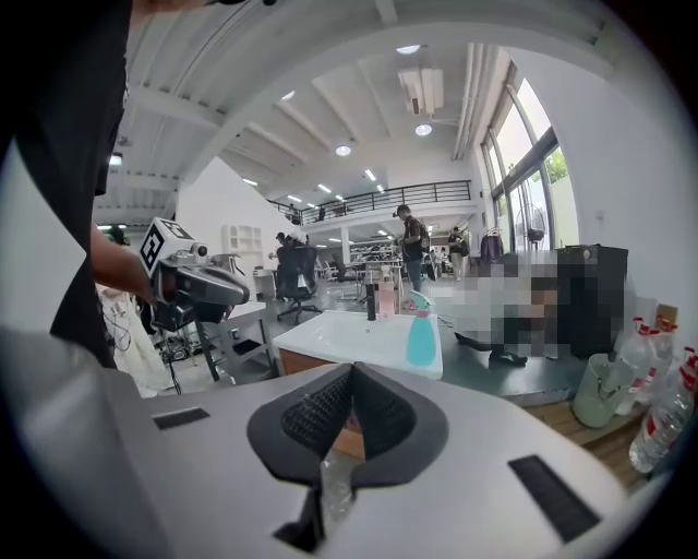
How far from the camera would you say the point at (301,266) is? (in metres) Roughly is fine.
around 2.1 m
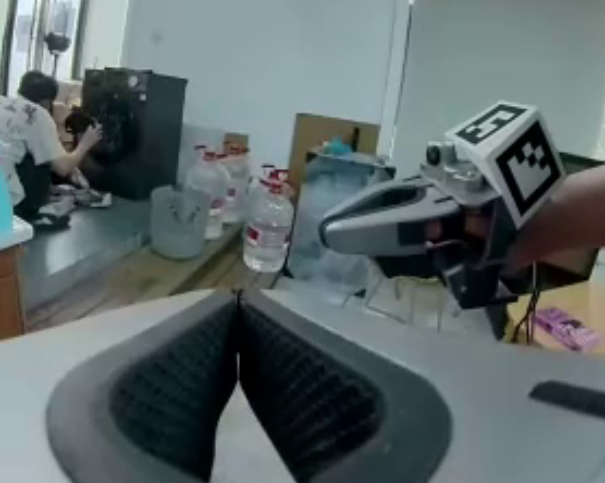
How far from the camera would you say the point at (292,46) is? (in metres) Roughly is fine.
around 2.2 m
